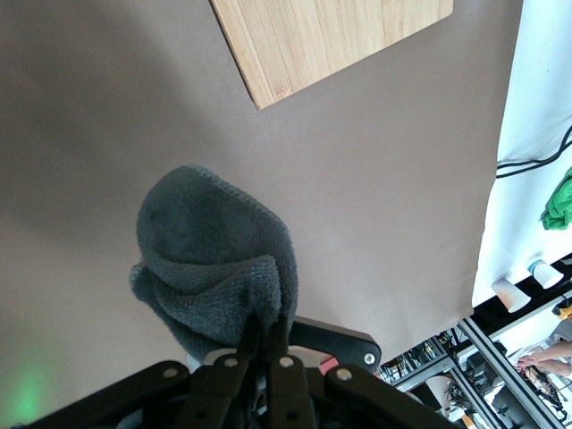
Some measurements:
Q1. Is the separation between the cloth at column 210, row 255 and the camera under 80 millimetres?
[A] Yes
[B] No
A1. [B]

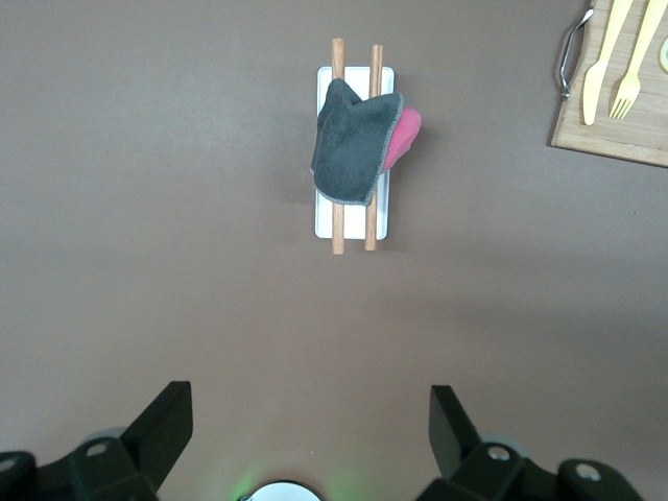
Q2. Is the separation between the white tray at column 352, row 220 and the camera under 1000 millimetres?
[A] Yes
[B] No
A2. [A]

